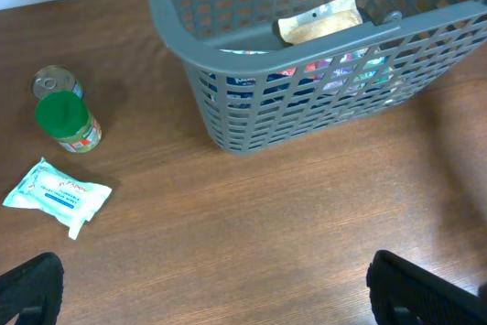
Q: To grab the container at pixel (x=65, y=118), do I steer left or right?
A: Going by the photo, left.
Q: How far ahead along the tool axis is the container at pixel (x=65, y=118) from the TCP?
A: Approximately 32.8 cm.
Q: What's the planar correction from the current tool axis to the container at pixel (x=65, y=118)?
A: Move 22.5 cm left and 5.4 cm down.
